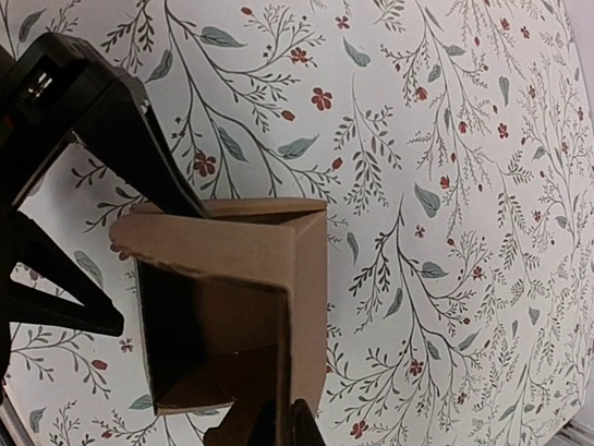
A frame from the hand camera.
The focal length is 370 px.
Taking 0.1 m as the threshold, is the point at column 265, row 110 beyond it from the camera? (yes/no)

yes

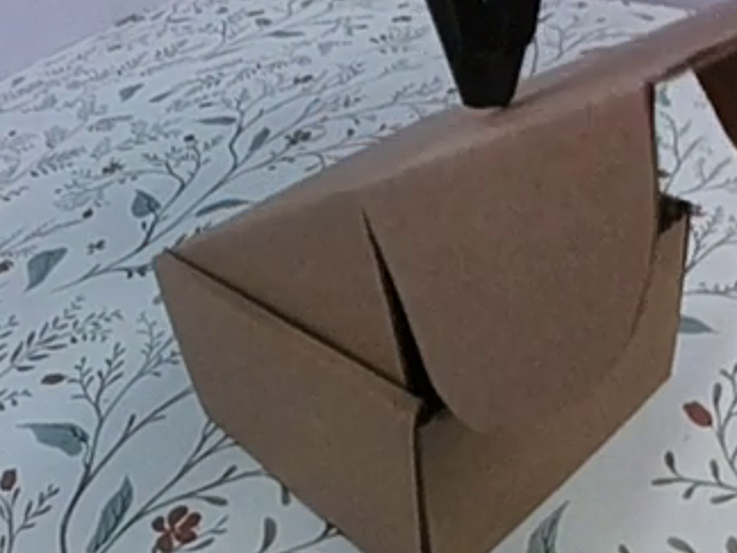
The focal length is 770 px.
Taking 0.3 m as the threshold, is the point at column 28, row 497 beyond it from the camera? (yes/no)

no

